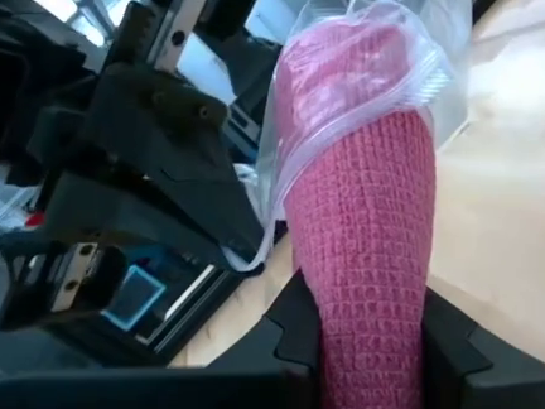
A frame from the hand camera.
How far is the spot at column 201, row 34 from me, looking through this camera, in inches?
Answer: 7.6 in.
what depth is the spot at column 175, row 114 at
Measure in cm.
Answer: 16.9 cm.
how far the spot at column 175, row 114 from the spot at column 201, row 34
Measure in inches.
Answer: 1.9 in.
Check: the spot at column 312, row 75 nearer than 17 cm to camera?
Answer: Yes.
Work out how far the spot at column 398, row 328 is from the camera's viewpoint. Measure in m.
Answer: 0.071 m.
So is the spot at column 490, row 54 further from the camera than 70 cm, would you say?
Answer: No.
